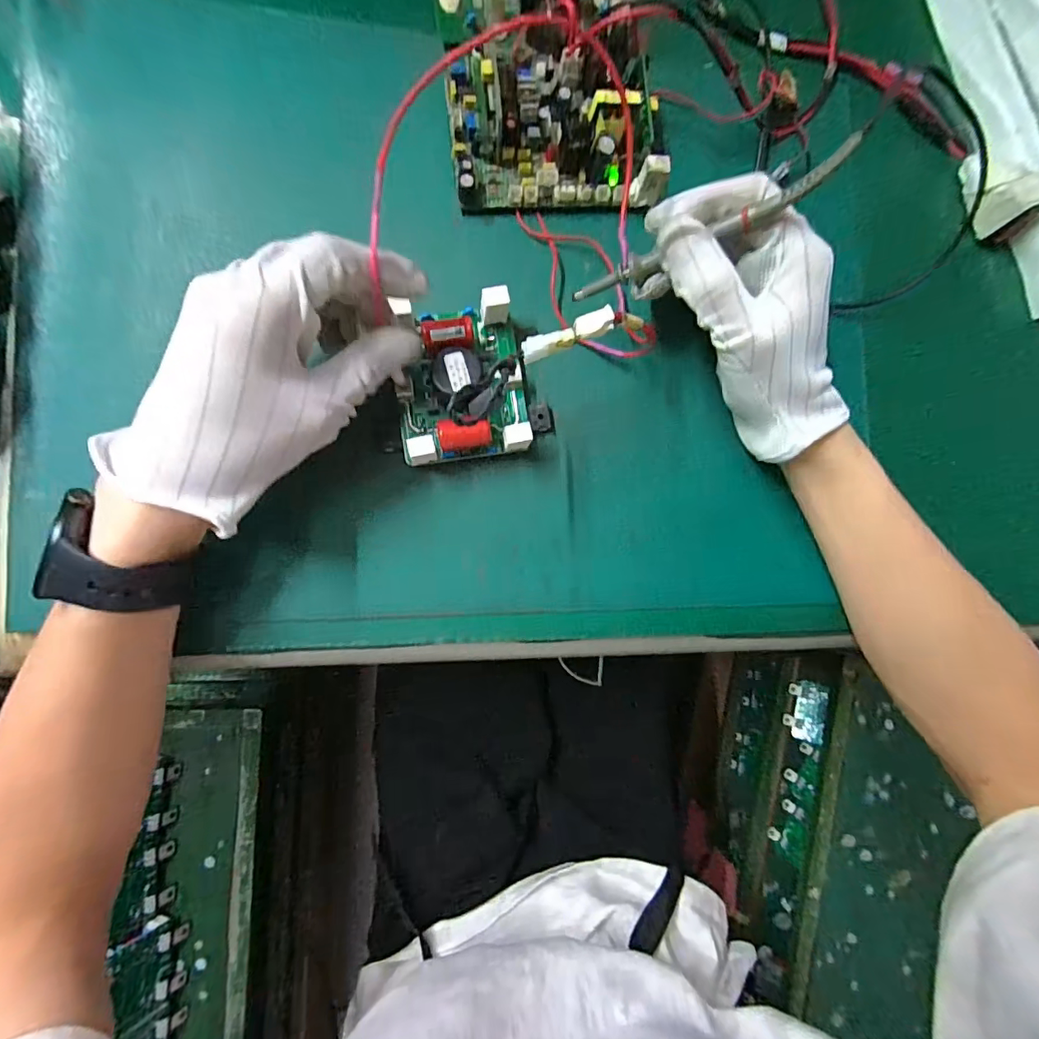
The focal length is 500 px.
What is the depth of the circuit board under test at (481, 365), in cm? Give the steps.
Edges: (487, 287), (511, 454)
Physical size: about 9.3 cm
Size in the image = sqrt((511 - 487)^2 + (454 - 287)^2) = 169 px
Depth = focal length * physical size / size in the image = 500 * 9.3 / 169 = 27.5 cm
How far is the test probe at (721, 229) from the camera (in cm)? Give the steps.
Edges: (572, 301), (865, 135)
Physical size: about 15.9 cm
Size in the image = sqrt((865 - 572)^2 + (301 - 135)^2) = 337 px
Depth = focal length * physical size / size in the image = 500 * 15.9 / 337 = 23.6 cm
